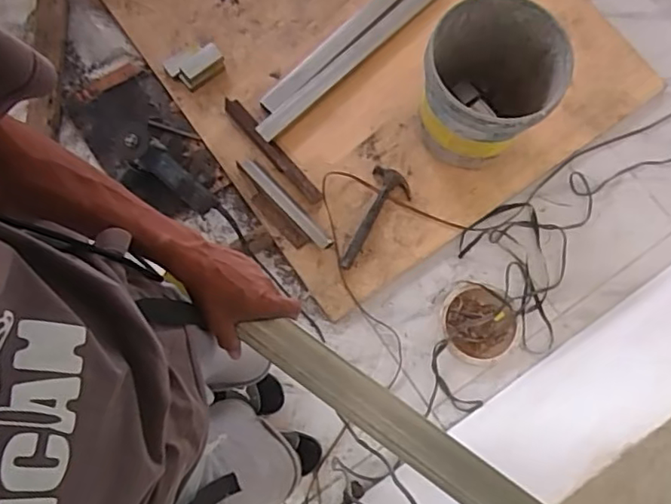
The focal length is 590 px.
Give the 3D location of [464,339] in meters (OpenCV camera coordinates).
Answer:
(0.305, 0.209, 1.402)

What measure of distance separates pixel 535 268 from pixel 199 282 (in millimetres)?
1069

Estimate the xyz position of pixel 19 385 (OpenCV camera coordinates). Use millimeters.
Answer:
(-199, 84, 372)

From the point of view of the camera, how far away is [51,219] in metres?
0.492

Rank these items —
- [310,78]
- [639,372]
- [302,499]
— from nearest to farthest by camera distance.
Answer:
[639,372] < [302,499] < [310,78]

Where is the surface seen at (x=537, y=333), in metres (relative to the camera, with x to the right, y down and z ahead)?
(0.482, 0.194, 1.410)

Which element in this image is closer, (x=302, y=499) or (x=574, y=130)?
(x=302, y=499)

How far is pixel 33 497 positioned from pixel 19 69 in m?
0.270

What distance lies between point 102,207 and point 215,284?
13.1 cm

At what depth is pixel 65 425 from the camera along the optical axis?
1.266ft

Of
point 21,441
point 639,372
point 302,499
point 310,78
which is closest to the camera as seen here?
point 21,441

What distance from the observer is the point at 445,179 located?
4.875 ft

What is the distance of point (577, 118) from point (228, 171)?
35.59 inches

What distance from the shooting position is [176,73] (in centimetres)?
152.5

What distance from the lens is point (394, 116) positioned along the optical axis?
1.527 meters

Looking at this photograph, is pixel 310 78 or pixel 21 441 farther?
pixel 310 78

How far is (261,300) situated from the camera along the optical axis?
613mm

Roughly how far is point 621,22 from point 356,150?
2.669 ft

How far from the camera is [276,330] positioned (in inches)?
25.23

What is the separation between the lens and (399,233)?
1448 mm

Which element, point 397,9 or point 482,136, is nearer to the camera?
point 482,136

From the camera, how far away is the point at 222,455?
0.728 meters

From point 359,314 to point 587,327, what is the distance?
21.27 inches
